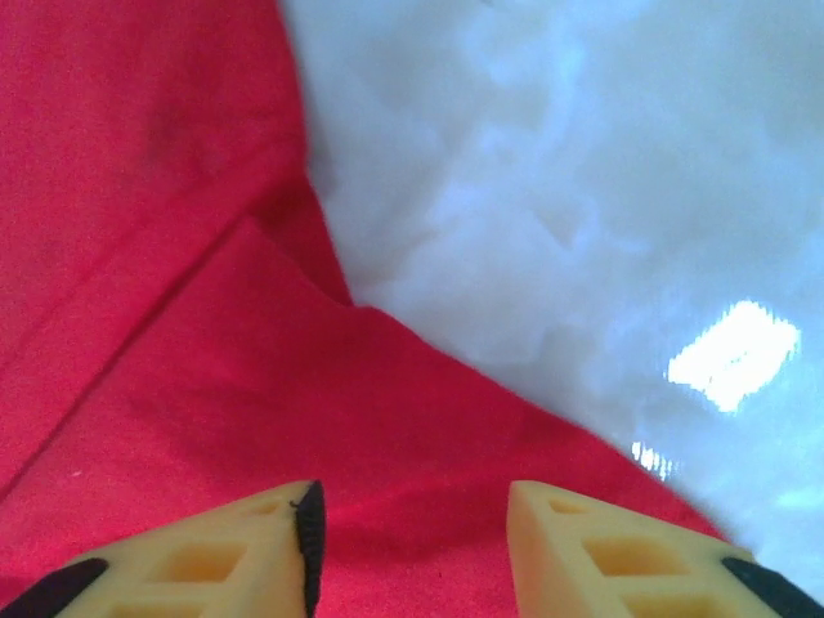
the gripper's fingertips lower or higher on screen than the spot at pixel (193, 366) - lower
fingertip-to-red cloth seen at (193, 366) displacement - left by 54mm, up by 7mm, forward by 38mm
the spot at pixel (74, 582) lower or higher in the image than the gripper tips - lower
